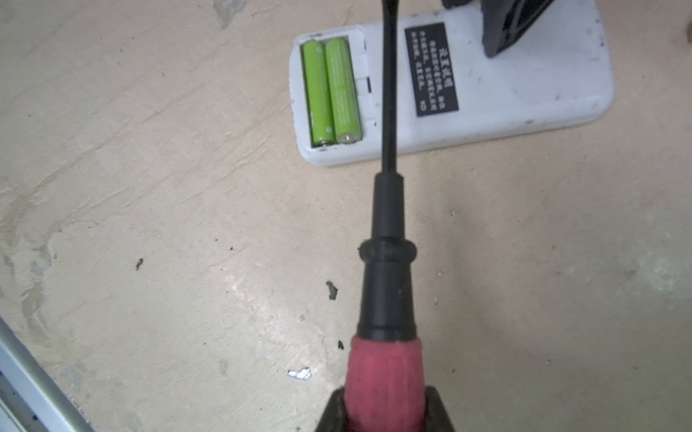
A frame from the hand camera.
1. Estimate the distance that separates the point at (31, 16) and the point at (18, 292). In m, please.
approx. 0.133 metres
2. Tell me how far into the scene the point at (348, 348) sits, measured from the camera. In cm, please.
approx. 14.0 centimetres
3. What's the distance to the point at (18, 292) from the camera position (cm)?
approx. 17.2 centimetres
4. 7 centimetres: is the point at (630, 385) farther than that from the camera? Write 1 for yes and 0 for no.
1
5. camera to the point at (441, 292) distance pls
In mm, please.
approx. 136 millimetres
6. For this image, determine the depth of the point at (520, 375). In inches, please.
approx. 4.9 inches
